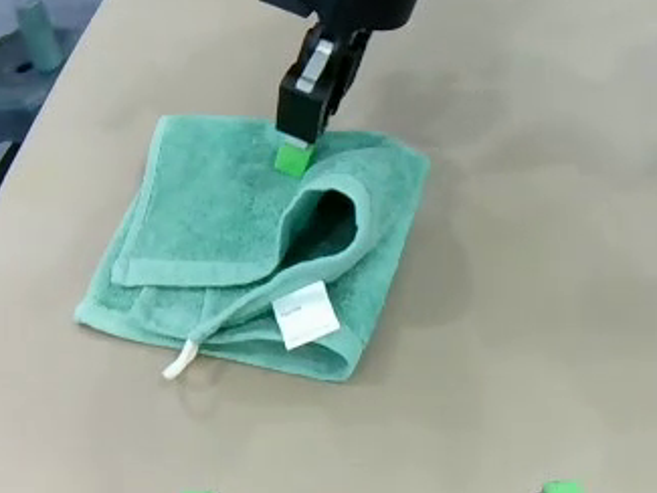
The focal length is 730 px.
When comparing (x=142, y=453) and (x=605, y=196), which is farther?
(x=605, y=196)

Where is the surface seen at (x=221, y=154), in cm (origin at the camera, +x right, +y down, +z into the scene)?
(-7.9, -6.9, 53.8)

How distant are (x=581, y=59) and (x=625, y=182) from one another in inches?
5.95

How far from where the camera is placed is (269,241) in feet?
1.581

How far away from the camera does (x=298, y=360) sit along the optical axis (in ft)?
1.400

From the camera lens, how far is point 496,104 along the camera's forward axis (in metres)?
0.567

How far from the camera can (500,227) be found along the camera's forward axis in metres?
0.487

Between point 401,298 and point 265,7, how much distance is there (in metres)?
0.347

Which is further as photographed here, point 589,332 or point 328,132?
point 328,132

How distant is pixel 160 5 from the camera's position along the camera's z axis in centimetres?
67.6

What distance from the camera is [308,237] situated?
0.477 m

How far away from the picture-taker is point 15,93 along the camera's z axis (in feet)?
4.428

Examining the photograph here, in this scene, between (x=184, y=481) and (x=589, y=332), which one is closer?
(x=184, y=481)

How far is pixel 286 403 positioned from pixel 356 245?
0.102 m

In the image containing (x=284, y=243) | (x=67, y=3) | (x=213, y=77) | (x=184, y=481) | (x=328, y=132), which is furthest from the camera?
(x=67, y=3)

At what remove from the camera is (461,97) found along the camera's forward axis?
1.878 ft

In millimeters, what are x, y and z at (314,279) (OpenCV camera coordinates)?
(-8, 20, 434)

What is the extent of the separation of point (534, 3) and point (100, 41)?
0.408 m

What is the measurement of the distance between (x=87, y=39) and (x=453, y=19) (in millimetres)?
338

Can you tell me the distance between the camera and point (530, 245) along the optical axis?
0.476 metres

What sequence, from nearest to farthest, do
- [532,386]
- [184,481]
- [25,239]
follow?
1. [184,481]
2. [532,386]
3. [25,239]

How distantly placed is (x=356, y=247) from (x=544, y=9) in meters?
0.366

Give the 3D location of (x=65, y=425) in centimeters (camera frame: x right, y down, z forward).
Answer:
(-15.7, 10.2, 40.7)
